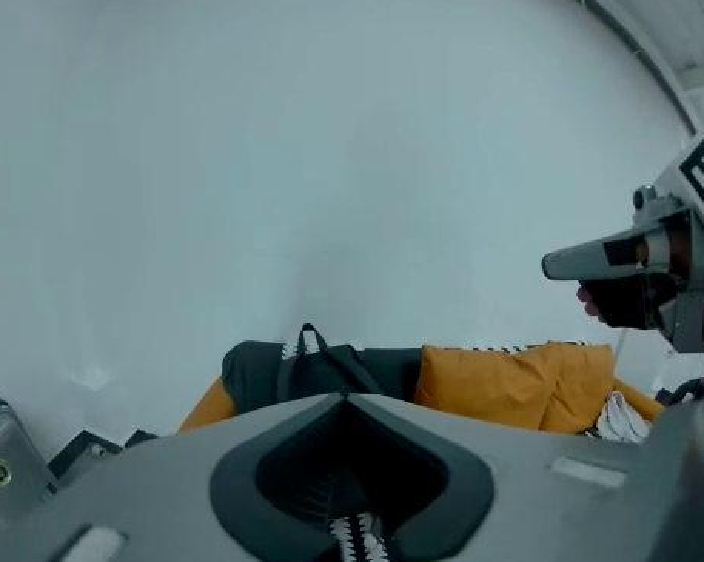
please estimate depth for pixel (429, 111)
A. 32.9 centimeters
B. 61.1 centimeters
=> B
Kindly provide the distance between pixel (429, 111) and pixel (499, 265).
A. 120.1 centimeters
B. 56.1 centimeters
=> B
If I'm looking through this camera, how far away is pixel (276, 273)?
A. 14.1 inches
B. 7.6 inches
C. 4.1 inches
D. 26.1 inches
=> D
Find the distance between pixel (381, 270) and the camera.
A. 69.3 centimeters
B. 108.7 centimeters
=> A
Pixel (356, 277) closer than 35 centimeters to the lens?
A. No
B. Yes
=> A
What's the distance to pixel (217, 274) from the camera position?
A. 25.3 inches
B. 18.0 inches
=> A
